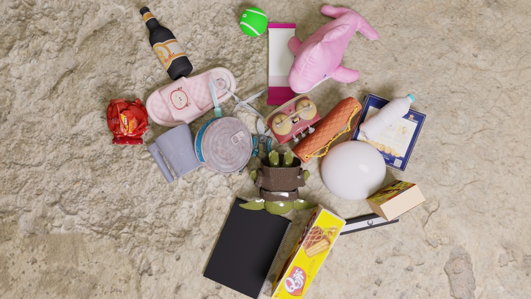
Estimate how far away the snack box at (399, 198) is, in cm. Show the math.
Edge pixels: (373, 212), (418, 186)
True span: about 11.6 cm
Apparent span = sqrt((418 - 373)^2 + (212 - 186)^2) = 52 px
Focal length: about 380 px
Distance = focal length * true span / apparent span = 380 * 11.6 / 52 = 84.8 cm
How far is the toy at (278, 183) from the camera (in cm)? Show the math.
Edge pixels: (239, 204), (317, 204)
True span: about 17.8 cm
Apparent span = 317 - 239 = 78 px
Distance = focal length * true span / apparent span = 380 * 17.8 / 78 = 86.7 cm
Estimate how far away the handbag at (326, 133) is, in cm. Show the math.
Edge pixels: (300, 159), (358, 102)
True span: about 18.7 cm
Apparent span = sqrt((358 - 300)^2 + (159 - 102)^2) = 81 px
Distance = focal length * true span / apparent span = 380 * 18.7 / 81 = 87.7 cm
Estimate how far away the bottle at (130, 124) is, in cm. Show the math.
Edge pixels: (125, 98), (125, 144)
True span: about 10.9 cm
Apparent span = 144 - 98 = 46 px
Distance = focal length * true span / apparent span = 380 * 10.9 / 46 = 90.0 cm
